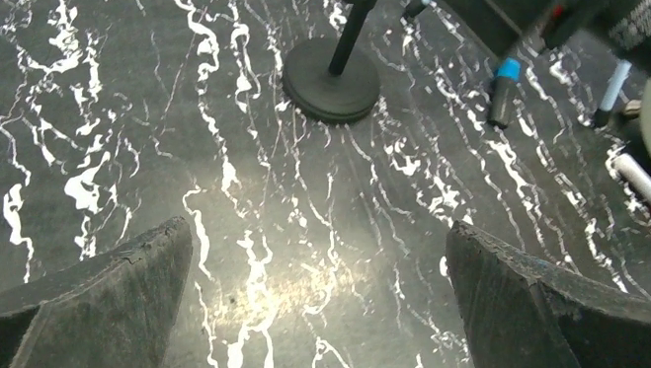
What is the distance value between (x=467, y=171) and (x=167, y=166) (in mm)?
317

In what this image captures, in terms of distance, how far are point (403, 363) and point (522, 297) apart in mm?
311

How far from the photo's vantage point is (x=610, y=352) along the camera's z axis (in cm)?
6.5

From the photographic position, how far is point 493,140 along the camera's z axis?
0.508 m

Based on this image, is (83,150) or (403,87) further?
(403,87)

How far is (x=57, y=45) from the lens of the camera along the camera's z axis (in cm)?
41.9

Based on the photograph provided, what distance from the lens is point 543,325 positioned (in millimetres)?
84

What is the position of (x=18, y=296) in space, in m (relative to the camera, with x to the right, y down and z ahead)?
(-0.058, 0.021, 0.081)

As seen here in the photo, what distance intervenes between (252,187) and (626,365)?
36.4cm

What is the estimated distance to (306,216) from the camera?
40.9 centimetres

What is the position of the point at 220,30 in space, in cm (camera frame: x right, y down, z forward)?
(-11.8, -17.4, 47.8)

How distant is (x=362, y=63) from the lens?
1.607 ft

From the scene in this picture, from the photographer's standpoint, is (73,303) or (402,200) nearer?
(73,303)

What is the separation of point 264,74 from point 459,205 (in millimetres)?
255

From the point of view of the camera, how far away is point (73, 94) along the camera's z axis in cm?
40.2

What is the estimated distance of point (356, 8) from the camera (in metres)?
0.382

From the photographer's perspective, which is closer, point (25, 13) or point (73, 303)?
point (73, 303)

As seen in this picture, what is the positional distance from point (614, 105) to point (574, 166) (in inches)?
5.83

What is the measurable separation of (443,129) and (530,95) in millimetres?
156

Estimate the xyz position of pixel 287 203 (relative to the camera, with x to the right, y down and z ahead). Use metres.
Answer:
(-0.036, 0.019, 0.410)

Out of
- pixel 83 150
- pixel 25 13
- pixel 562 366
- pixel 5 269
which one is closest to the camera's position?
pixel 562 366

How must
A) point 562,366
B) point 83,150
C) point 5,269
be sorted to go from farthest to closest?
point 83,150 → point 5,269 → point 562,366

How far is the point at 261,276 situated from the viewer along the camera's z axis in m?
0.375
